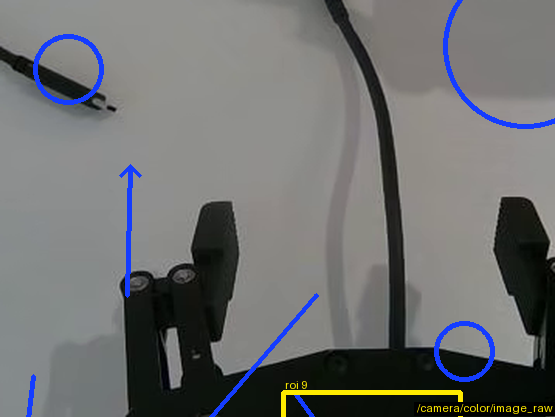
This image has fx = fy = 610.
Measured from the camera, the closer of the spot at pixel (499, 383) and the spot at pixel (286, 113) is the spot at pixel (499, 383).
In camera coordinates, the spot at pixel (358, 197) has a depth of 8.5 inches.
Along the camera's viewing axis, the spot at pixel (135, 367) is 5.2 inches out.
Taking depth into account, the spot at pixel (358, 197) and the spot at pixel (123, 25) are 4.5 inches apart.
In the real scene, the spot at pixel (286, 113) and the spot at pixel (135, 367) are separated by 4.8 inches, point to point.
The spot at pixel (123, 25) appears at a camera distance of 9.5 inches.
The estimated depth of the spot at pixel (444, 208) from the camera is 8.5 inches.
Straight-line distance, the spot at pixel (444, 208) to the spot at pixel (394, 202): 0.7 inches.
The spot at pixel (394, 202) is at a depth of 8.5 inches.
